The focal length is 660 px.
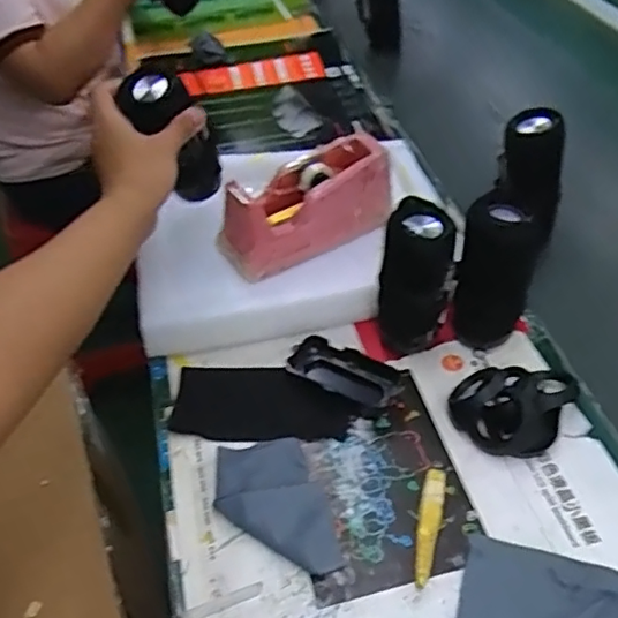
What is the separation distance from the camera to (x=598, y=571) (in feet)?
1.512

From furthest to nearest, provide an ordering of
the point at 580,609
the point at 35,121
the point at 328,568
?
1. the point at 35,121
2. the point at 328,568
3. the point at 580,609

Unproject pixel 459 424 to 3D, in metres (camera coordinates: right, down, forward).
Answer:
(0.137, 0.106, 0.582)

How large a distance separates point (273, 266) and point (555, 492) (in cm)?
37.7

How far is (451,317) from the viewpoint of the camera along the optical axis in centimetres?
66.7

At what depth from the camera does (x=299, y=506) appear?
535 millimetres

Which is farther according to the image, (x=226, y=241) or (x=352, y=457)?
(x=226, y=241)

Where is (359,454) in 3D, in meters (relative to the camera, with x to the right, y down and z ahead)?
(0.046, 0.132, 0.578)

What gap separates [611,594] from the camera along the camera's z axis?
1.460ft

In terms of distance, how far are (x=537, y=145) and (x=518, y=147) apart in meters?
0.021

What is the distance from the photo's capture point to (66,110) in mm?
1274

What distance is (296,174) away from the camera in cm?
75.2

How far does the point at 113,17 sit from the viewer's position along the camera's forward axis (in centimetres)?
124.6

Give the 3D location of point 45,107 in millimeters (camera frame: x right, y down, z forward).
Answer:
(-476, -361, 1267)

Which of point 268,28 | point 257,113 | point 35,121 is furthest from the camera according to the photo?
point 268,28

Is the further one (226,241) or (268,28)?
(268,28)

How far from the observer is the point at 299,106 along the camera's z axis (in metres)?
1.108

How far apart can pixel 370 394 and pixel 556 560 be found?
0.231 meters

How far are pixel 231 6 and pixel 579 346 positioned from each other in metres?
1.060

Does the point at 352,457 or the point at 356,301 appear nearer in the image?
the point at 352,457

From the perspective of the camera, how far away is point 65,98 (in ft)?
4.099

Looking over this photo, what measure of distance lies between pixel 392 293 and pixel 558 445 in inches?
8.11

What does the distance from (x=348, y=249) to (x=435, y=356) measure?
18.3cm
